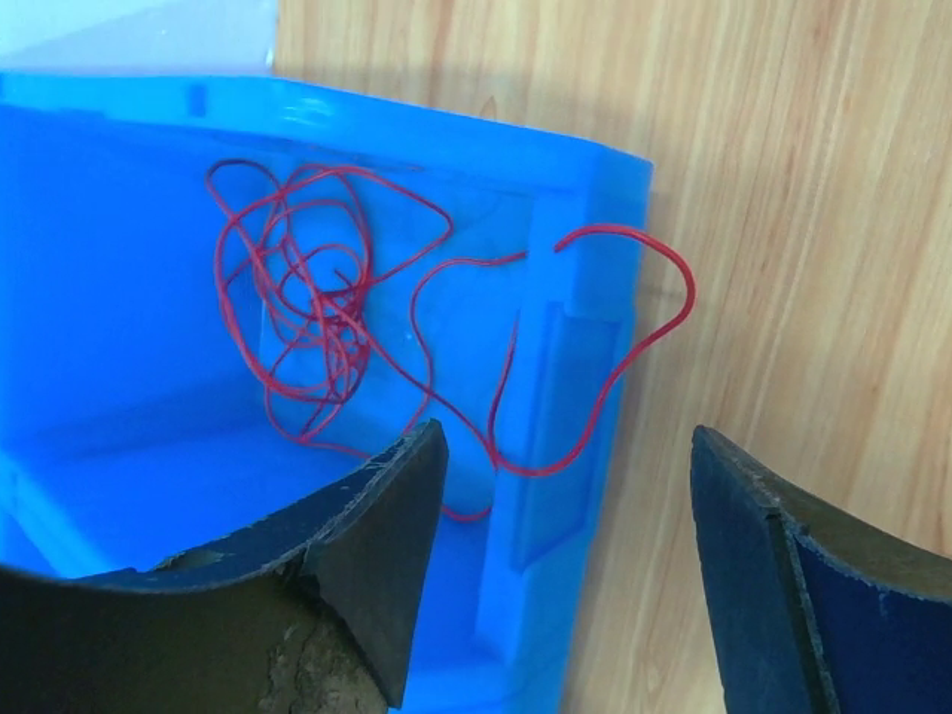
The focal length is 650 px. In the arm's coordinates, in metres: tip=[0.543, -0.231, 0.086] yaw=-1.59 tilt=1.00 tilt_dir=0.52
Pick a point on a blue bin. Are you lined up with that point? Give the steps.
Blue bin: at (142, 460)
Going straight down, the gripper lands at: (696, 407)
Offset right in the image ~ -0.207 m
Offset up in the image ~ -0.035 m
Image right, in the arm's axes = (cos(yaw), sin(yaw)) = (cos(-1.59), sin(-1.59)) = (-0.019, -1.000)
Image up, in the arm's axes = (-sin(yaw), cos(yaw)) = (1.000, -0.019)
Move = offset right * image right + offset up * image up = -0.207 * (-0.019, -1.000) + (-0.035) * (1.000, -0.019) = (-0.031, 0.208) m
Target = tip + move = (0.543, -0.231) + (-0.031, 0.208) = (0.512, -0.023) m
Distance to move = sqrt((-0.031)**2 + 0.208**2) = 0.210 m
Lined up (within 0.02 m)? 0.210 >= 0.02, so no
